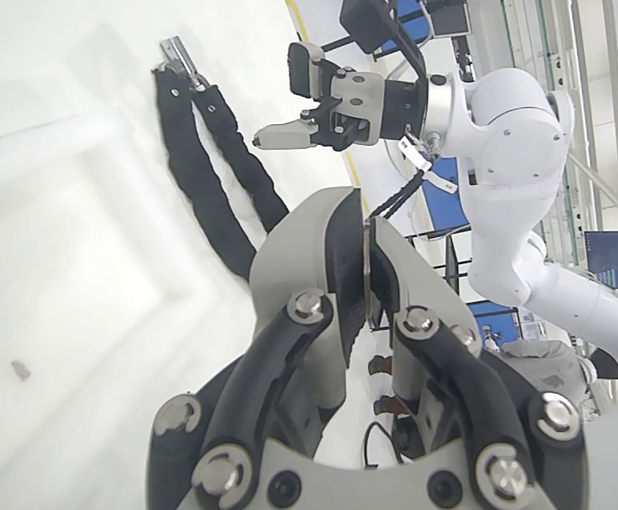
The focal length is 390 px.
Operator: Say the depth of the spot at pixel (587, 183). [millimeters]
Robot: 4482
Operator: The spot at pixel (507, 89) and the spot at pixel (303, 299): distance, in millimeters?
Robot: 327
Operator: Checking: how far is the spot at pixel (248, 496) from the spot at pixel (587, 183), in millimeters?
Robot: 5805
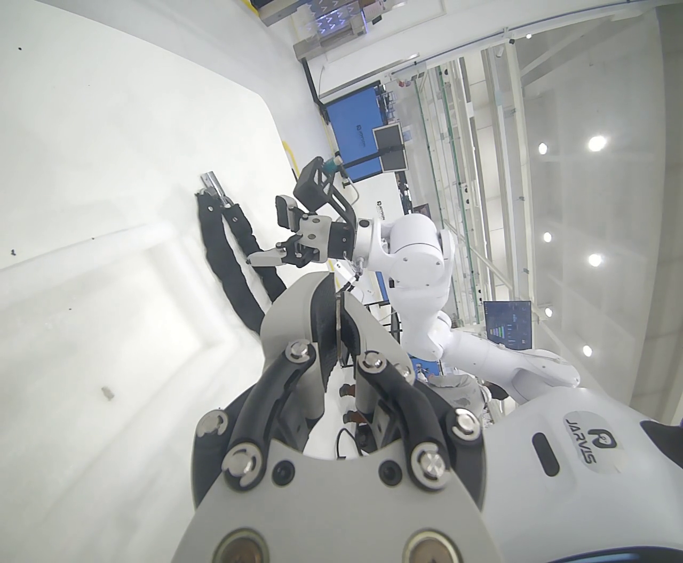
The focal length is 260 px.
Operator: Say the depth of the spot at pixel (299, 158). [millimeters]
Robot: 2837
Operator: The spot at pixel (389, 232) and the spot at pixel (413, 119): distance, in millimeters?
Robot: 5052
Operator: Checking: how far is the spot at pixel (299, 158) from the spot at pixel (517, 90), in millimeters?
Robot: 3245
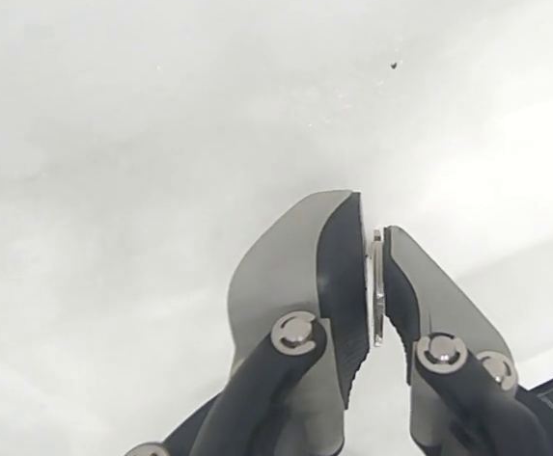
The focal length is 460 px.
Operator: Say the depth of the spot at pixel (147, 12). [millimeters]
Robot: 102
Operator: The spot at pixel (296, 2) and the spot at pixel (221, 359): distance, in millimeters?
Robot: 125
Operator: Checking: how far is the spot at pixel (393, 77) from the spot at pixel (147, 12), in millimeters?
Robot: 60
